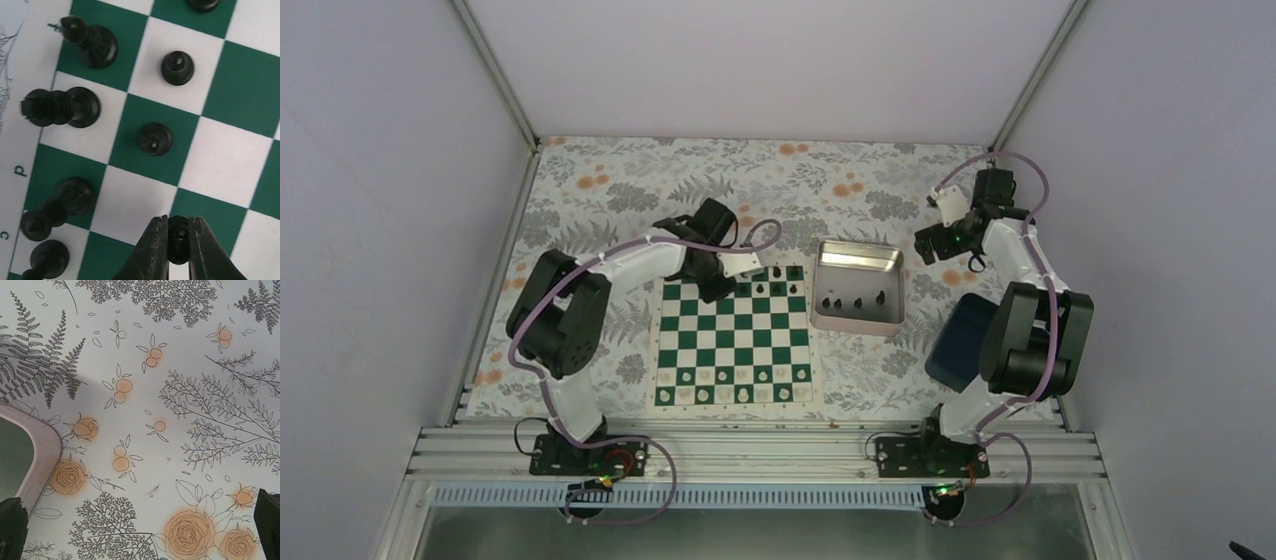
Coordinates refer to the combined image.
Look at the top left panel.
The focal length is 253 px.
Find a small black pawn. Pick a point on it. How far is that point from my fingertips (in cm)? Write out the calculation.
Where the fingertips would meet: at (177, 230), depth: about 9.5 cm
Small black pawn: at (178, 234), depth: about 9.3 cm
Forward = object depth - fingertip depth = 9.3 - 9.5 = -0.2 cm
Right of the fingertips: about 0.0 cm
Down from the fingertips: about 0.1 cm
Distance = sqrt(forward^2 + right^2 + down^2) = sqrt((-0.2)^2 + 0.0^2 + 0.1^2) = 0.2 cm
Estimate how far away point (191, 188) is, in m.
0.13
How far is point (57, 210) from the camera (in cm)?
10.1
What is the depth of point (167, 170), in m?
0.13
